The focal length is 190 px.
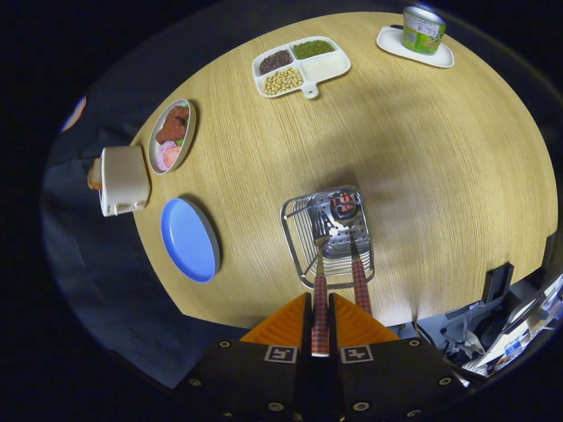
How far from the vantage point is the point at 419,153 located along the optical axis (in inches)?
7.72

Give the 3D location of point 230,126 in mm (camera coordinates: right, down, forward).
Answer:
(-101, -175, 313)

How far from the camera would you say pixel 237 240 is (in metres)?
0.350

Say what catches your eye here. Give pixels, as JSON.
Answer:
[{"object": "steel fork", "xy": [319, 281]}, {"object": "square wire cutlery holder", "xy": [299, 247]}]

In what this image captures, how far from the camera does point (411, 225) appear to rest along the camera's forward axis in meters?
0.222

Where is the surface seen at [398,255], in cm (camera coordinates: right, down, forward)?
(16.9, 7.5, 23.7)

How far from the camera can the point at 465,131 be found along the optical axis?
15.1 cm

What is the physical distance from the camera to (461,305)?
0.624 feet

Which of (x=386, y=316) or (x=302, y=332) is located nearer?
(x=302, y=332)

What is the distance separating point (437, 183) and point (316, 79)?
0.247m

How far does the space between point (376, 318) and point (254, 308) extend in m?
0.264

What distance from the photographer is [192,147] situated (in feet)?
1.197

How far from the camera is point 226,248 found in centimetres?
36.7

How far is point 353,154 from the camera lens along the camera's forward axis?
237 millimetres

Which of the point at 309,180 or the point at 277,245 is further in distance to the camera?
the point at 277,245

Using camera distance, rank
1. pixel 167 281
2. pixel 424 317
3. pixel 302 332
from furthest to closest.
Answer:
1. pixel 167 281
2. pixel 424 317
3. pixel 302 332

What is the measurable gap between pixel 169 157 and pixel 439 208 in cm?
54.0

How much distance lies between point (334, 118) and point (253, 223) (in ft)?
0.747
